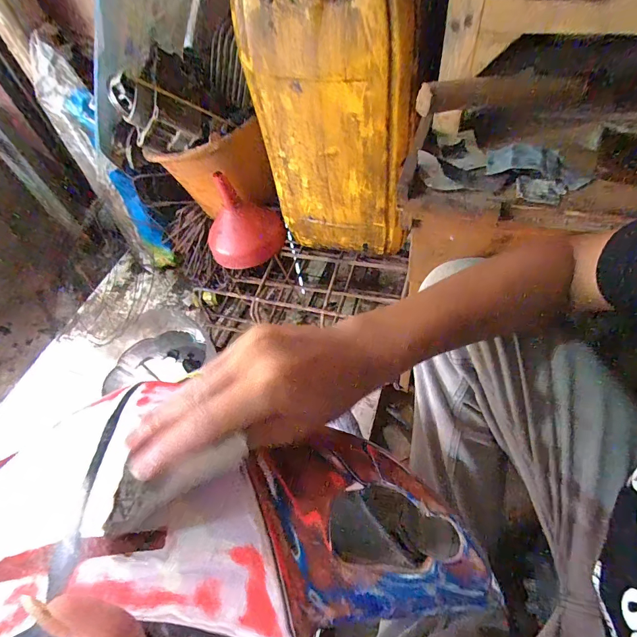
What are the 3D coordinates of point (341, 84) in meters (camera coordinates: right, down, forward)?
(0.031, -0.276, 0.475)

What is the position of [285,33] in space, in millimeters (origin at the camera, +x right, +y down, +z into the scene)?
(-34, -317, 459)

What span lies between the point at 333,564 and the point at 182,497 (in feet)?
0.289

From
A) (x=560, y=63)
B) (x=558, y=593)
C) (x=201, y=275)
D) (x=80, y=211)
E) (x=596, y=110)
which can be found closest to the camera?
(x=558, y=593)

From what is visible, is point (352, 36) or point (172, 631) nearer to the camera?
point (172, 631)

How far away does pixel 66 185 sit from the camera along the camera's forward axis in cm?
110.6

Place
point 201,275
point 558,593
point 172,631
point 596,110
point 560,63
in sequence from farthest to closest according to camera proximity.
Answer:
point 201,275
point 596,110
point 560,63
point 558,593
point 172,631

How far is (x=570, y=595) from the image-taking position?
29.4cm

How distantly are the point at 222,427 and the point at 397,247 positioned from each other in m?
0.534

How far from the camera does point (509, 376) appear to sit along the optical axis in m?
0.362

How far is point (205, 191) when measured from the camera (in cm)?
76.5

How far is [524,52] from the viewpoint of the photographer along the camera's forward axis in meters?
0.360

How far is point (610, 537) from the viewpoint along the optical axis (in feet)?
0.885

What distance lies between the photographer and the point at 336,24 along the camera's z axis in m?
0.432

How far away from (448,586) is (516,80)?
1.463ft

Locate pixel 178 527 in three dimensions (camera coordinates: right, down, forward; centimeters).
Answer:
(-7.0, 10.6, 18.2)

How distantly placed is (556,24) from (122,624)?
0.511 metres

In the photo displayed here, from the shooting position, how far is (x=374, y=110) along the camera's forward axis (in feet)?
1.597

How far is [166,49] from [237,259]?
335mm

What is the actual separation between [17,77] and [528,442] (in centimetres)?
128.0

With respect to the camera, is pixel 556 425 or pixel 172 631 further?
pixel 556 425

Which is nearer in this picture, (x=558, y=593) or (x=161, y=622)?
(x=161, y=622)

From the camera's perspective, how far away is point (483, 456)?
410 mm
